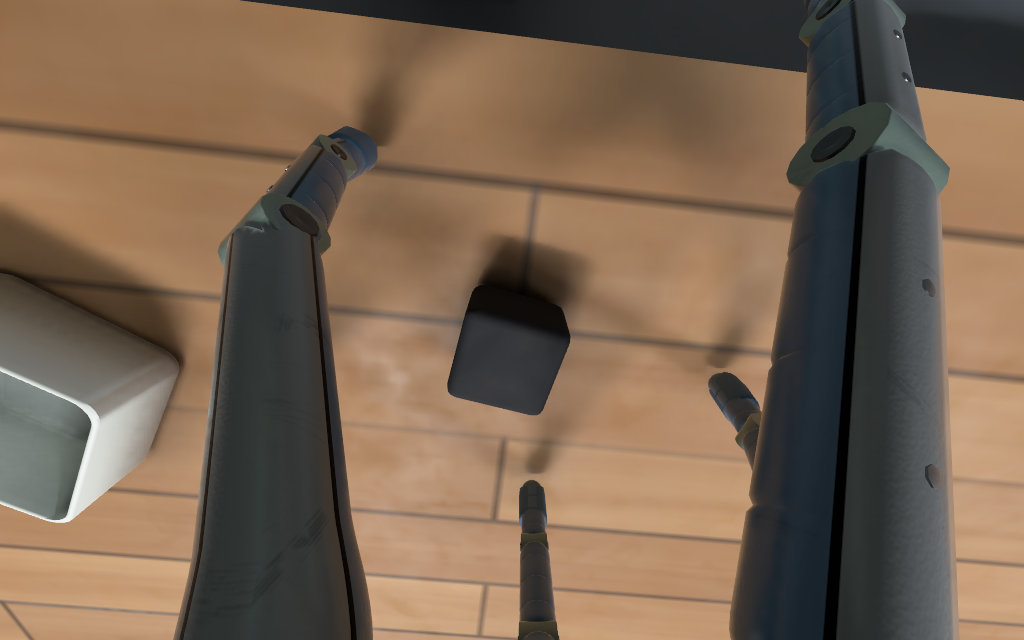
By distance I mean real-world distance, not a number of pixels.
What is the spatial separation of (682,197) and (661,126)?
0.030 metres

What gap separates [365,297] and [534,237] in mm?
86

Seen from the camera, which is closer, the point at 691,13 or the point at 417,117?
the point at 417,117

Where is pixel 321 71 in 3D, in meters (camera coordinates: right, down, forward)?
(-0.073, -0.095, 0.140)

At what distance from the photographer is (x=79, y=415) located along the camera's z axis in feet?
0.680

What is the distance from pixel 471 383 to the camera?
6.18 inches

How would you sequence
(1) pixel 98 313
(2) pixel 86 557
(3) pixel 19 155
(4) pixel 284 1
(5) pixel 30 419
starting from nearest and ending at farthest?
1. (3) pixel 19 155
2. (1) pixel 98 313
3. (5) pixel 30 419
4. (2) pixel 86 557
5. (4) pixel 284 1

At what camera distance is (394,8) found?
75.3 cm

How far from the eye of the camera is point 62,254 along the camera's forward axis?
172mm

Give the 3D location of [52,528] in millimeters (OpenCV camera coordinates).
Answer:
(-315, 143, 252)

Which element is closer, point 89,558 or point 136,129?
point 136,129

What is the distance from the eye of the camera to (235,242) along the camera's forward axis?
0.203ft

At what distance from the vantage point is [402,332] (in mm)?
186

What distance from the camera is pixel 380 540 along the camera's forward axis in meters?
0.253

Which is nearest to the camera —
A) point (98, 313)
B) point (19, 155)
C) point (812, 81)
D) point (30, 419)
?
point (812, 81)

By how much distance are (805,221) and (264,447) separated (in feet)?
0.247

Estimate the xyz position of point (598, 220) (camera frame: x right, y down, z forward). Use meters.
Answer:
(0.038, -0.044, 0.162)

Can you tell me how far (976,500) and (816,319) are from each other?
33.7 centimetres

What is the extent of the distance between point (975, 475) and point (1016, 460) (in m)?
0.021

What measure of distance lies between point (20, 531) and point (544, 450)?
36.7 cm

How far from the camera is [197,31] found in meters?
0.136

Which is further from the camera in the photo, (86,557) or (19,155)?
(86,557)

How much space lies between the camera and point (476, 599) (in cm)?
28.0
